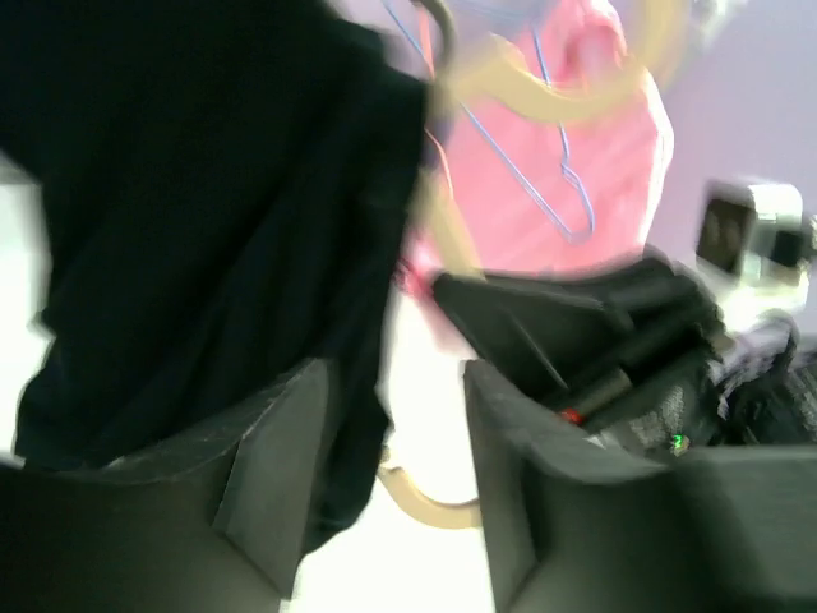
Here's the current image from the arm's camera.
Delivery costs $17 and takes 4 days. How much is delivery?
$17

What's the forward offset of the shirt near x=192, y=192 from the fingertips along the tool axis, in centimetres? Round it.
7 cm

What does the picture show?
A gripper's dark jaws are near a black cloth, with tan hangers, pink fabric and some black equipment behind it.

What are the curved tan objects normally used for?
hanging clothes

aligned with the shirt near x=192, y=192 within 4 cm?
no

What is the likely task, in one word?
hanging

